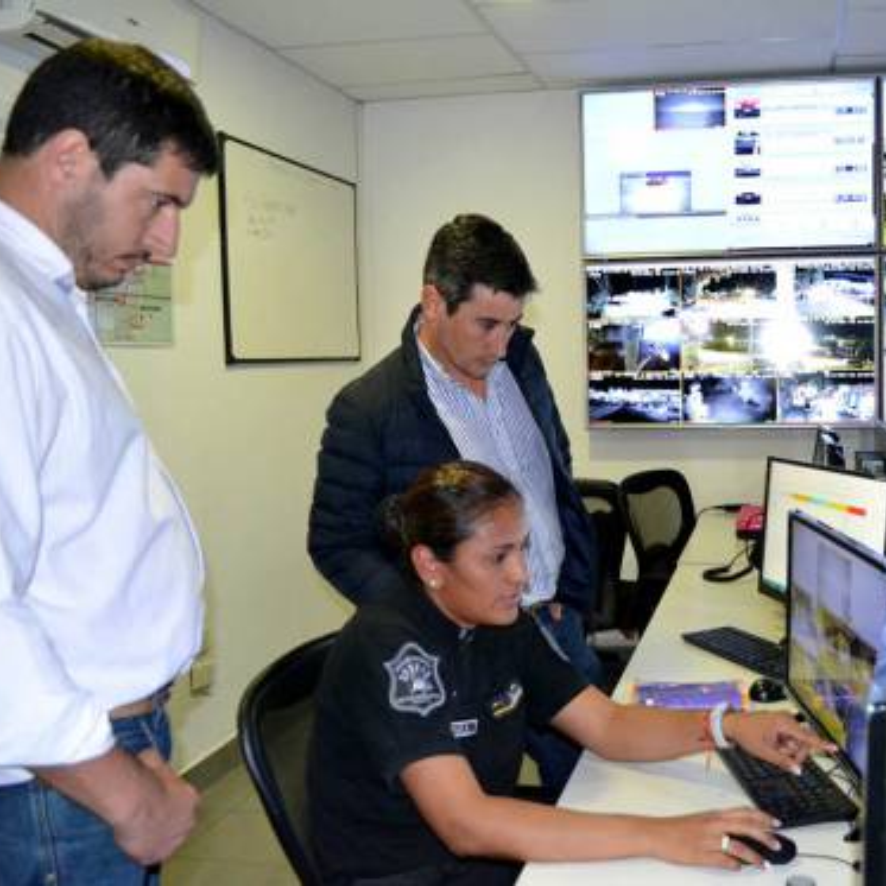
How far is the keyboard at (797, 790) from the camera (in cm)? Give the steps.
Edges: (718, 752), (857, 815)
Real size: about 23.3 cm
Size in the image = sqrt((857 - 718)^2 + (815 - 752)^2) = 153 px
Focal length: about 1000 px
Depth = focal length * real size / size in the image = 1000 * 23.3 / 153 = 152.3 cm
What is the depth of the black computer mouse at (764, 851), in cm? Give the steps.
Edges: (732, 841), (793, 841)
Real size: about 8.1 cm
Size in the image = 793 - 732 = 61 px
Depth = focal length * real size / size in the image = 1000 * 8.1 / 61 = 132.8 cm
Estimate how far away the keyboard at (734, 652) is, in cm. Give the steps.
Edges: (683, 634), (786, 672)
Real size: about 25.2 cm
Size in the image = sqrt((786 - 683)^2 + (672 - 634)^2) = 110 px
Depth = focal length * real size / size in the image = 1000 * 25.2 / 110 = 229.1 cm
